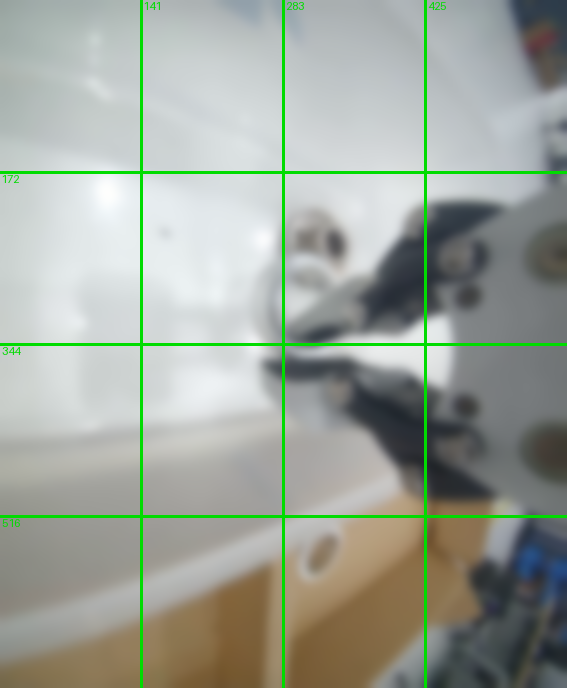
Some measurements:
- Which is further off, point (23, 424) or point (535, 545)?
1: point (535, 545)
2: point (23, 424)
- 1
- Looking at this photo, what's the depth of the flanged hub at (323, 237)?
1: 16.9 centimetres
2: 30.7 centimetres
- 1
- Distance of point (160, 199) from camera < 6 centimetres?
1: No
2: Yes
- 1
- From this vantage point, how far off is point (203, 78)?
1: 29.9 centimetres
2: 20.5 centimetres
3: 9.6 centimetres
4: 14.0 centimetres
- 4
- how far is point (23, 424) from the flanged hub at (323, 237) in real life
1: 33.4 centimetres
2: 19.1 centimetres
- 2
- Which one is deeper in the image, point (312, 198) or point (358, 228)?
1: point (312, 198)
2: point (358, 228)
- 2
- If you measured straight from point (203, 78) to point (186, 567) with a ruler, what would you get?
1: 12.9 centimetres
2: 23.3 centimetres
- 2
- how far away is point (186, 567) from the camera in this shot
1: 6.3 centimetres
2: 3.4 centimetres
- 1
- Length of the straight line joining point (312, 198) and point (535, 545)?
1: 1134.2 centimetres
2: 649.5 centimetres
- 2
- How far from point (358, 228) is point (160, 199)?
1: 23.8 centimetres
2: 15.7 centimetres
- 2
